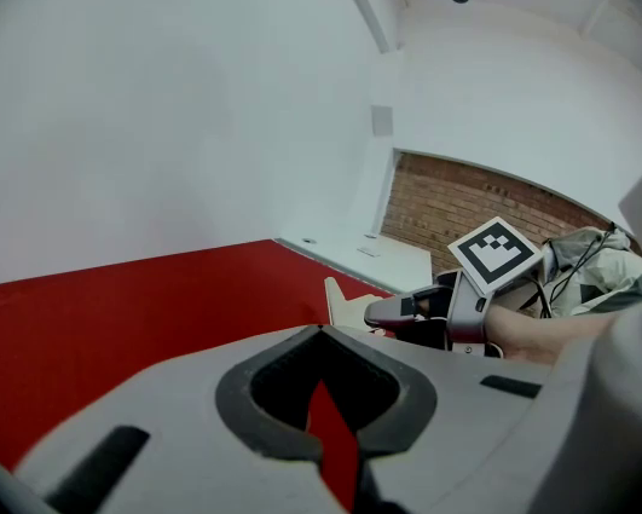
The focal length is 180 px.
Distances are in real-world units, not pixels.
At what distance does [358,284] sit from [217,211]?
0.469 m

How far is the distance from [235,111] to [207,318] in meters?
0.526

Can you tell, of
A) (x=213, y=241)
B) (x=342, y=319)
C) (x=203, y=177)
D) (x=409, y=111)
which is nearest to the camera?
(x=342, y=319)

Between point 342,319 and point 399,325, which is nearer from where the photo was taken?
point 399,325

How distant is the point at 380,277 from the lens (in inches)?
23.74

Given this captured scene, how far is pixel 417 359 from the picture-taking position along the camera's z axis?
6.6 cm

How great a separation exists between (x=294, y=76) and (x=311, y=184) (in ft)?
1.488

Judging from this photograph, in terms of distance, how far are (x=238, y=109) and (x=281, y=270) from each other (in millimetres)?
482

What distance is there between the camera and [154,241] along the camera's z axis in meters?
0.363

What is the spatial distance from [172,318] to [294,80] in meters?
0.791

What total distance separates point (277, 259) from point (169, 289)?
31.2cm

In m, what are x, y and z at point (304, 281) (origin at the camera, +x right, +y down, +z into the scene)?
(-0.044, 0.064, 0.477)

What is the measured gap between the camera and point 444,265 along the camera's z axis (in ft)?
4.338

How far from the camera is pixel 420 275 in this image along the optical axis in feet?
2.302

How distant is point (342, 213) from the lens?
1.175 meters

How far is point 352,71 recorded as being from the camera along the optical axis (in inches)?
27.49

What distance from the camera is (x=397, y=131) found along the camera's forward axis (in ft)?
3.654

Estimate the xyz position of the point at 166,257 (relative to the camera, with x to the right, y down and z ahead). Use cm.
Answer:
(-40.6, 0.9, 39.6)

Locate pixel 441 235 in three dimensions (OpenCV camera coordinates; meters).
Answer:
(0.956, -0.156, 1.287)

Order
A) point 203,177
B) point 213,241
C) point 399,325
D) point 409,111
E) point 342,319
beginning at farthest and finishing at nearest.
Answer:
point 409,111, point 213,241, point 203,177, point 342,319, point 399,325

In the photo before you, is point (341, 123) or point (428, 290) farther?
point (341, 123)

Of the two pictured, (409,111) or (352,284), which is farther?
(409,111)

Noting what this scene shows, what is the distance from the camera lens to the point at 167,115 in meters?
0.264
